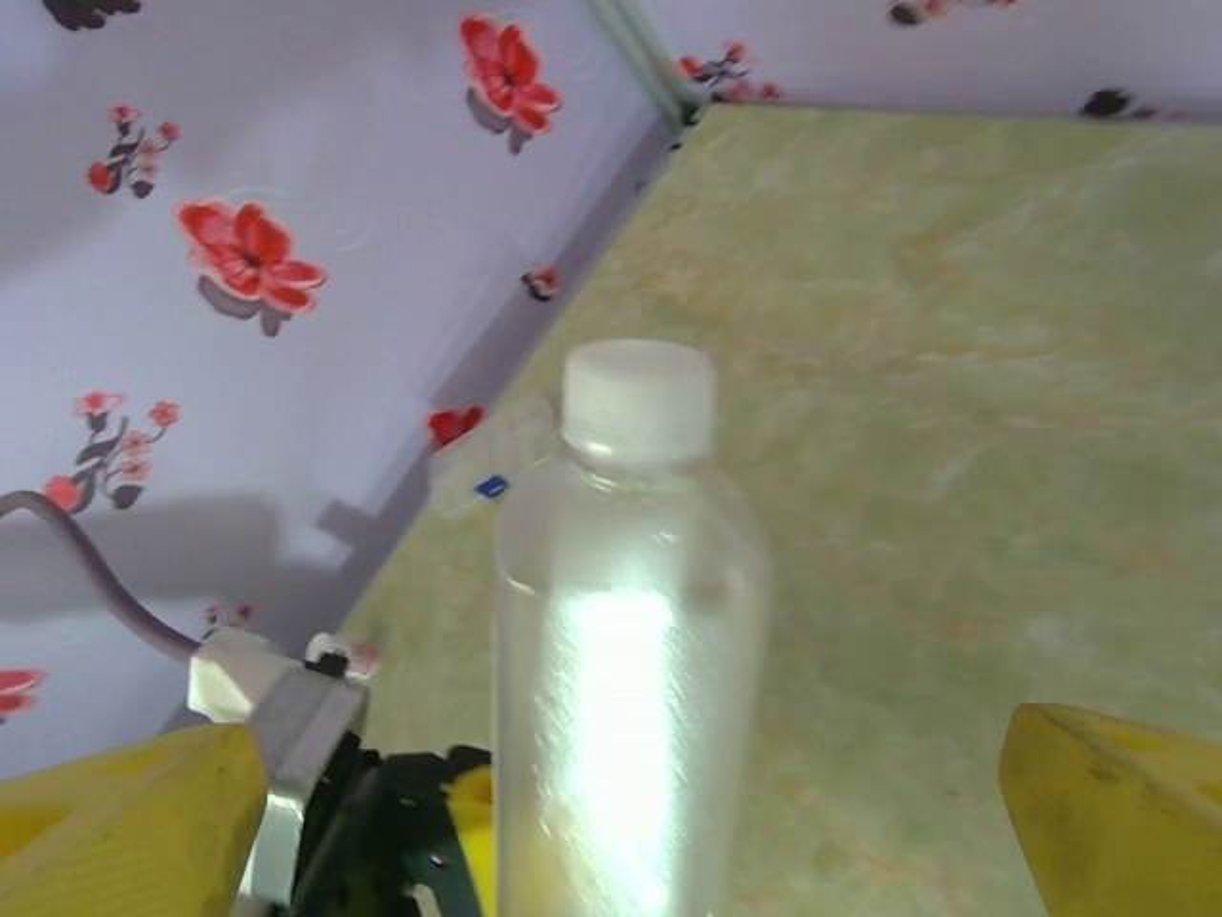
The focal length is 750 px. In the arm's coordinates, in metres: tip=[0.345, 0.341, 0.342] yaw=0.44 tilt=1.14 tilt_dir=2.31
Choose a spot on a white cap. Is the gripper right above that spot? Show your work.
White cap: pixel (638, 396)
Spot straight below the gripper: (1047, 906)
Error right in the picture ≈ -0.002 m
Error up in the picture ≈ 0.065 m
Picture right, in the arm's axes = (cos(yaw), sin(yaw)) = (cos(0.44), sin(0.44)) = (0.905, 0.426)
Picture up, in the arm's axes = (-sin(yaw), cos(yaw)) = (-0.426, 0.905)
Move = error right × picture right + error up × picture up = -0.002 × (0.905, 0.426) + 0.065 × (-0.426, 0.905) = (-0.029, 0.058) m
New position = tip + move = (0.345, 0.341) + (-0.029, 0.058) = (0.316, 0.399) m
Length of the move = √((-0.029)² + 0.058²) = 0.065 m
Lined up (within 0.02 m)? 0.065 ≥ 0.02, so no
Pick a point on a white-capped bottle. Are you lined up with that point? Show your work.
White-capped bottle: pixel (634, 568)
Spot straight below the gripper: (1047, 906)
Error right in the picture ≈ -0.012 m
Error up in the picture ≈ 0.039 m
Picture right, in the arm's axes = (cos(yaw), sin(yaw)) = (cos(0.44), sin(0.44)) = (0.905, 0.426)
Picture up, in the arm's axes = (-sin(yaw), cos(yaw)) = (-0.426, 0.905)
Move = error right × picture right + error up × picture up = -0.012 × (0.905, 0.426) + 0.039 × (-0.426, 0.905) = (-0.027, 0.030) m
New position = tip + move = (0.345, 0.341) + (-0.027, 0.030) = (0.318, 0.371) m
Length of the move = √((-0.027)² + 0.030²) = 0.040 m
Lined up (within 0.02 m)? 0.040 ≥ 0.02, so no
